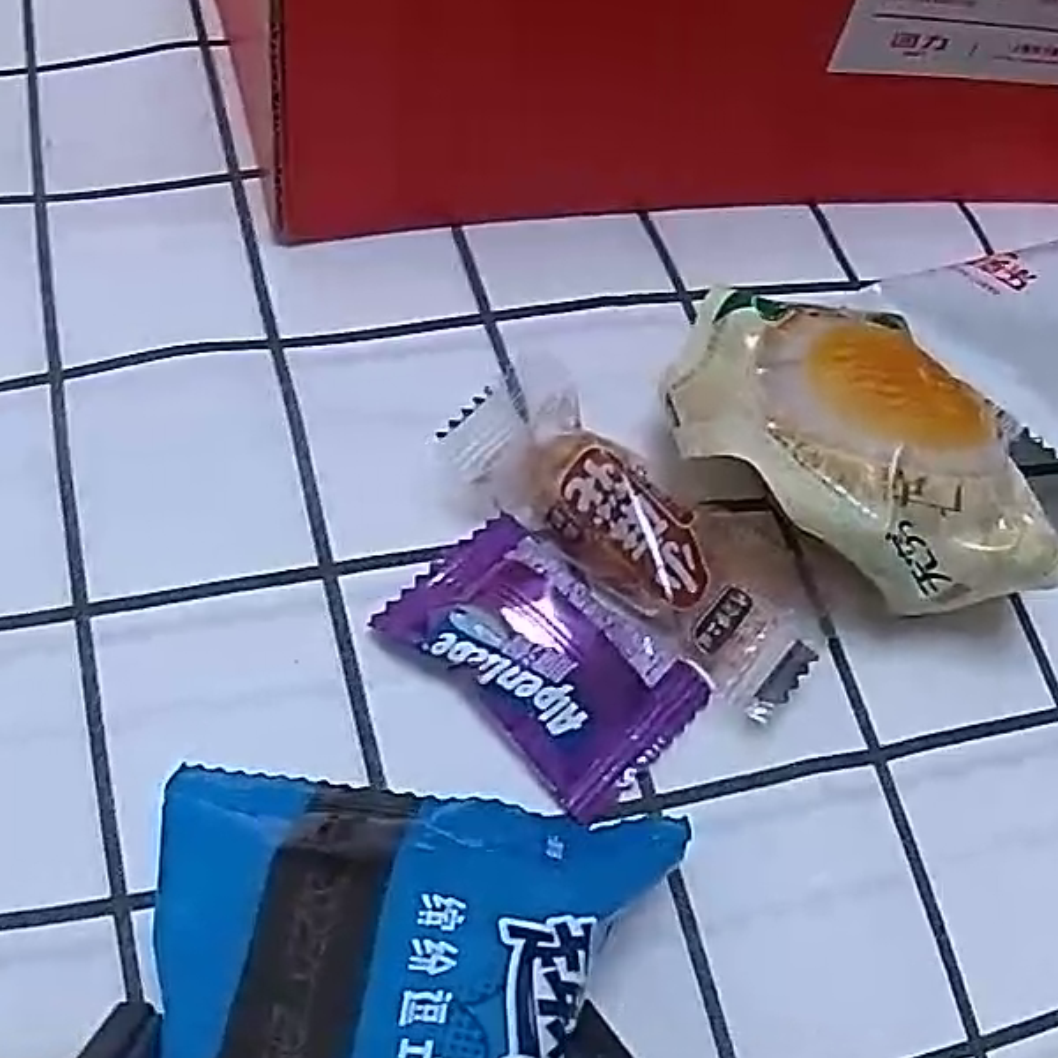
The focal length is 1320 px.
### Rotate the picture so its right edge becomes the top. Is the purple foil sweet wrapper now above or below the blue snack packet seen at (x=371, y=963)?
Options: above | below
above

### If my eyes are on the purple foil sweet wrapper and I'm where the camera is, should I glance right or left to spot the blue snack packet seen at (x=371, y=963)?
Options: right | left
left

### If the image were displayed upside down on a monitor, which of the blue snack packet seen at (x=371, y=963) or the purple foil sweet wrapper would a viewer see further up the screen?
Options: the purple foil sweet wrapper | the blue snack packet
the blue snack packet

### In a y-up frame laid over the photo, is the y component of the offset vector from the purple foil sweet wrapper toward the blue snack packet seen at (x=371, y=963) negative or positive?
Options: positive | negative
negative

